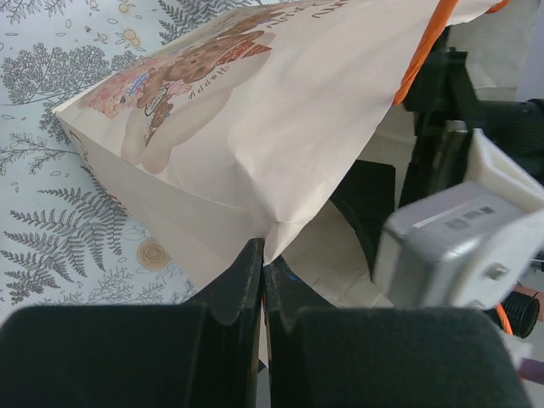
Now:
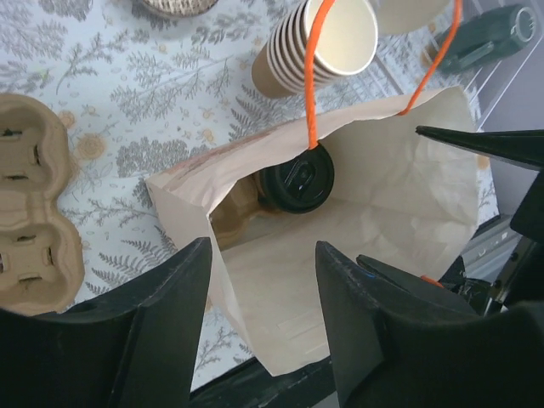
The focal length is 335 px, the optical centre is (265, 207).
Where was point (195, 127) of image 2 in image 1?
[112, 25]
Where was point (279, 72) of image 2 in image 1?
out of view
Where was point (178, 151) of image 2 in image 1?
[94, 62]
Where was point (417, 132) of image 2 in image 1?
moved
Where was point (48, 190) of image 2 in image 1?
out of view
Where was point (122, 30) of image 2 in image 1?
out of view
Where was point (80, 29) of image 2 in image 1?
out of view
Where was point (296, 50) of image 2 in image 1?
out of view
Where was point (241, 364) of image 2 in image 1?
hidden
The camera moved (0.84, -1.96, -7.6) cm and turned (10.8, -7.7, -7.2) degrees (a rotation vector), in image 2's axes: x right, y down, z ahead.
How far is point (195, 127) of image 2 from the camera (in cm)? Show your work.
In image 1: (112, 25)
Lens distortion: small
Without the rotation = (112, 25) rotated by (-10.8, 7.7, 7.2) degrees = (190, 93)
Parallax in y = 93 − 127 = -34 px
Pixels from centre = 93 − 207 = -114 px
Depth = (focal length × move down − pixels from centre × move ahead) / parallax = (335 × (-1.96) − (-114) × (-7.6)) / (-34) = (-656.6 − 866.4) / (-34) = -1523 / (-34) = 44.8 cm
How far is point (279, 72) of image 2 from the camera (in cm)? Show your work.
In image 1: out of view, so can't triangulate
Depth by eye ≈ 36.7 cm
